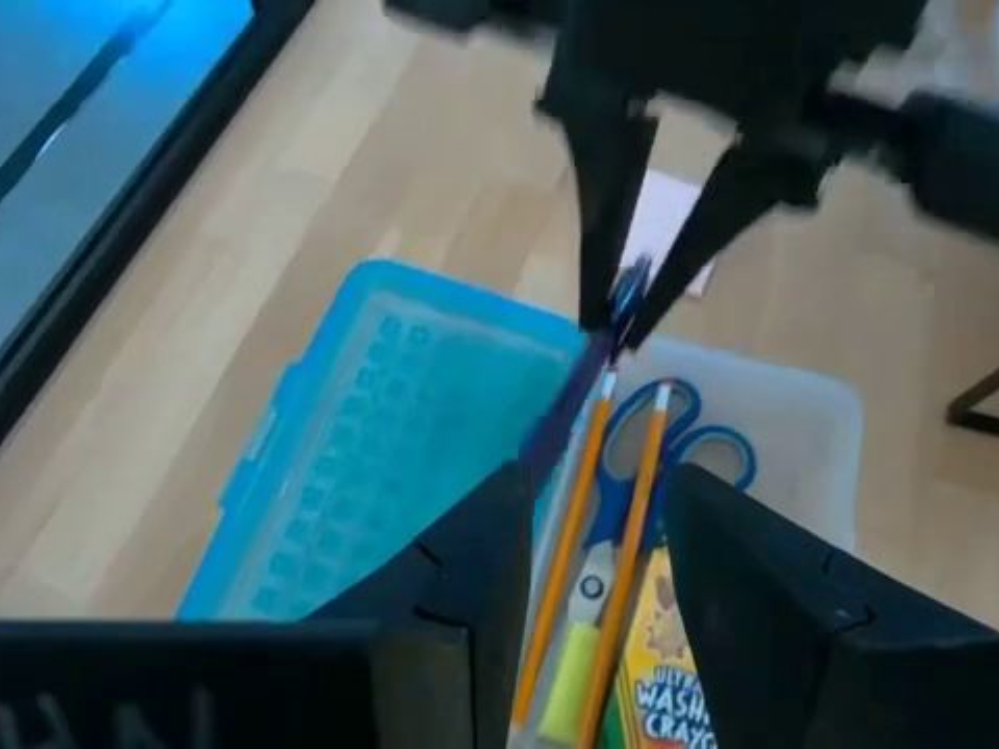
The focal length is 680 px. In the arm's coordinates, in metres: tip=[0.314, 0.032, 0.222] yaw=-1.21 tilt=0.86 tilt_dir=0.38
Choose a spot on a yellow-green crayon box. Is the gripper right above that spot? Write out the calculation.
Yellow-green crayon box: pixel (656, 718)
Going straight down, the gripper lands at: (574, 664)
Gap right in the image ≈ 0.032 m
Gap up in the image ≈ -0.022 m
Image right, in the arm's axes = (cos(yaw), sin(yaw)) = (cos(-1.21), sin(-1.21)) = (0.353, -0.936)
Image up, in the arm's axes = (-sin(yaw), cos(yaw)) = (0.936, 0.353)
Move = gap right × image right + gap up × image up = 0.032 × (0.353, -0.936) + (-0.022) × (0.936, 0.353) = (-0.009, -0.038) m
Goal = tip + move = (0.314, 0.032) + (-0.009, -0.038) = (0.305, -0.006) m
Distance to move = √((-0.009)² + (-0.038)²) = 0.039 m
Lined up (within 0.02 m)? 0.039 ≥ 0.02, so no
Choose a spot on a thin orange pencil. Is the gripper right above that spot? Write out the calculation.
Thin orange pencil: pixel (573, 519)
Going straight down, the gripper lands at: (574, 664)
Gap right in the image ≈ 0.001 m
Gap up in the image ≈ 0.067 m
Image right, in the arm's axes = (cos(yaw), sin(yaw)) = (cos(-1.21), sin(-1.21)) = (0.353, -0.936)
Image up, in the arm's axes = (-sin(yaw), cos(yaw)) = (0.936, 0.353)
Move = gap right × image right + gap up × image up = 0.001 × (0.353, -0.936) + 0.067 × (0.936, 0.353) = (0.063, 0.023) m
Goal = tip + move = (0.314, 0.032) + (0.063, 0.023) = (0.377, 0.055) m
Distance to move = √(0.063² + 0.023²) = 0.067 m
Lined up (within 0.02 m)? 0.067 ≥ 0.02, so no
